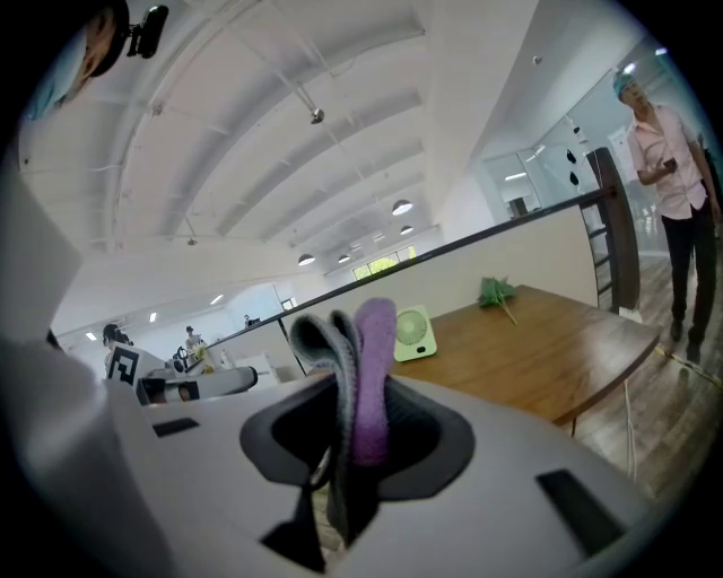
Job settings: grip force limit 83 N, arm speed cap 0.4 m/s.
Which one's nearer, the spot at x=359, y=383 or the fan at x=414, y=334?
spot at x=359, y=383
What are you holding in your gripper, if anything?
Folded grey and purple fabric
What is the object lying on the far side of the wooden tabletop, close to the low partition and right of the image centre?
It is a green leaf-like item with a thin stem.
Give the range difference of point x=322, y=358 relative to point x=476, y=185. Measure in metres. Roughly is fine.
-2.5
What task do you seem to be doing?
I seem to be picking up or moving a soft fabric item near a wooden table.
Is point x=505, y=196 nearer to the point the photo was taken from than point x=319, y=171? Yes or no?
yes
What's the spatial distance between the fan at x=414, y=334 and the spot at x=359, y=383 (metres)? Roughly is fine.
0.5
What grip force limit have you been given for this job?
The grip force limit is 83 N.
